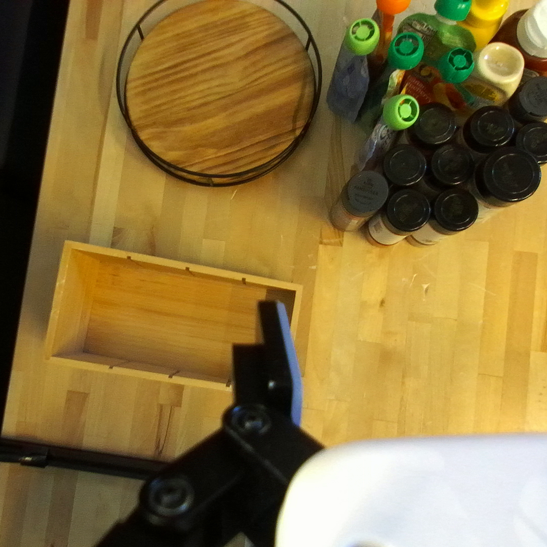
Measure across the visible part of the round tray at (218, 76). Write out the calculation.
True size ≈ 24.9 cm
Edges: (116, 93), (319, 93)
Size in the image = 319 - 116 = 203 px
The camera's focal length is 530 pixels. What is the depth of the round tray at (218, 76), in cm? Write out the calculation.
Depth = focal length × true size / size in the image = 530 × 24.9 / 203 = 65.0 cm
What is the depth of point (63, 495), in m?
0.636
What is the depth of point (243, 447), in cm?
10.0
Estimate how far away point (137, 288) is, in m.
0.642
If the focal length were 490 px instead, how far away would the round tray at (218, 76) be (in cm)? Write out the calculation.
Depth = focal length × true size / size in the image = 490 × 24.9 / 203 = 60.1 cm
